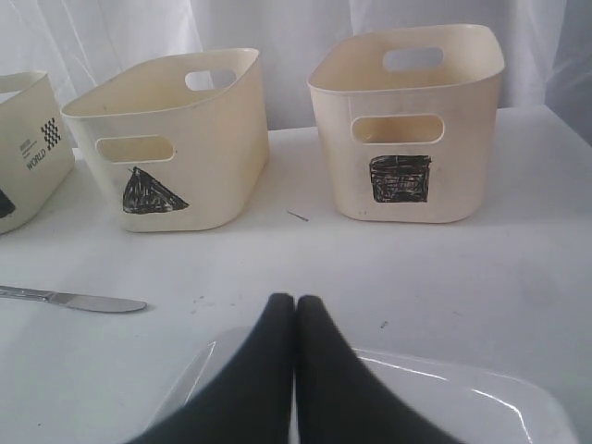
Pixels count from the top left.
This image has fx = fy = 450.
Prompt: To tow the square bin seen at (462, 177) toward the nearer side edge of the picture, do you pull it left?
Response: no

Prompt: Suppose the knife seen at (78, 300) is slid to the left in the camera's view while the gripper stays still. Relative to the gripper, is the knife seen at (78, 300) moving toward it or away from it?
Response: away from it

